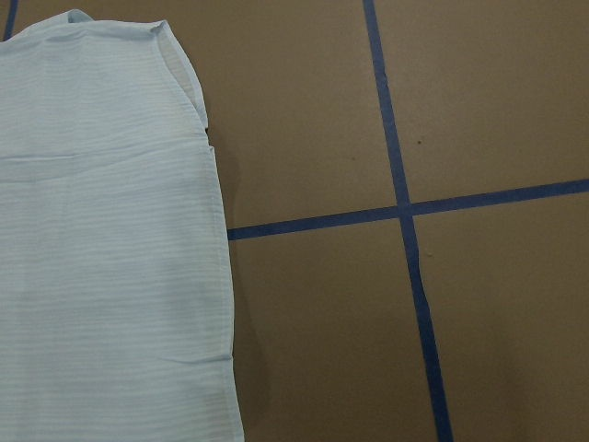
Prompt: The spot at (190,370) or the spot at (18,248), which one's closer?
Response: spot at (190,370)

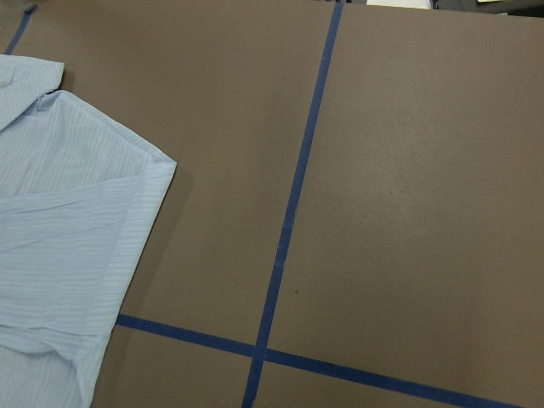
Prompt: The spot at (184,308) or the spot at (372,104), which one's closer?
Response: spot at (184,308)

